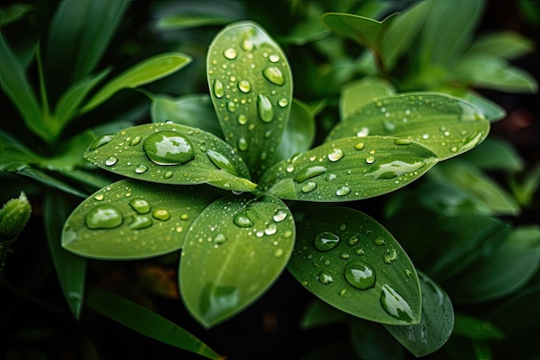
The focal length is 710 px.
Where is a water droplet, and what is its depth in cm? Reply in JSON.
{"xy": [168, 148], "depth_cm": 20.3}
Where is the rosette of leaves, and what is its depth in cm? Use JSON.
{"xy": [266, 191], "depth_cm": 21.7}
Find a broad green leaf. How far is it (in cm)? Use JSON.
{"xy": [349, 169], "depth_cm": 20.4}
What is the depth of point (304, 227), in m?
0.215
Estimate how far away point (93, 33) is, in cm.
26.7
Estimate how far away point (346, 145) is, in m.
0.210
